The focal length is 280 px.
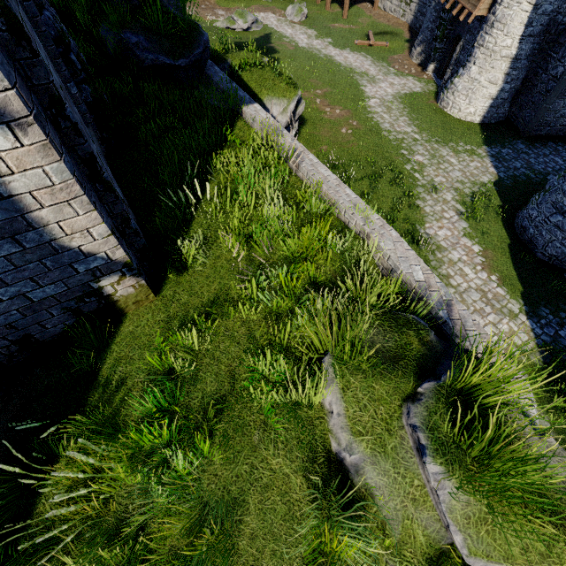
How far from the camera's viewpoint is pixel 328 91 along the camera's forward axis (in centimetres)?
1998

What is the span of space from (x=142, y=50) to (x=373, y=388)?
1017cm

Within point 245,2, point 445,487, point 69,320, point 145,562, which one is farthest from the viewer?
point 245,2

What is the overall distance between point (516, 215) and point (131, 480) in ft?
55.8

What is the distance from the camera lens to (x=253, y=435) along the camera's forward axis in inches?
140

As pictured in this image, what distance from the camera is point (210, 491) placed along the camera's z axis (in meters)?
3.23

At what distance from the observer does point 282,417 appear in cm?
342

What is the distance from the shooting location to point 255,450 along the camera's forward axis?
11.4 ft

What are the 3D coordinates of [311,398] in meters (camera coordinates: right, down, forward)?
(0.38, 1.53, 3.74)

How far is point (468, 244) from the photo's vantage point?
40.0 feet

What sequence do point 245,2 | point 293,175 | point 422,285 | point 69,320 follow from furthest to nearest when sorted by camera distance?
point 245,2
point 293,175
point 422,285
point 69,320

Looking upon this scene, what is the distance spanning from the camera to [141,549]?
294 cm

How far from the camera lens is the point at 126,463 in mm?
3246

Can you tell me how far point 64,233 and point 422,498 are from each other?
4602 millimetres

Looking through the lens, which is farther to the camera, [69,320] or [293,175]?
[293,175]

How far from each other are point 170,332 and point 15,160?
7.95 ft

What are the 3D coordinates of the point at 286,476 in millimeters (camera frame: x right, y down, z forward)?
(36, 2262, 3312)

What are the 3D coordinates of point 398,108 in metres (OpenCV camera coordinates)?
(7.70, -11.65, 18.88)

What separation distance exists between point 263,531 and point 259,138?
8.02 meters

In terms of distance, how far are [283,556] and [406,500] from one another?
55.3 inches

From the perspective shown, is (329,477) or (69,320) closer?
(329,477)

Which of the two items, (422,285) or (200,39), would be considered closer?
(422,285)

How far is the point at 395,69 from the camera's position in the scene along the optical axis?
22438 millimetres
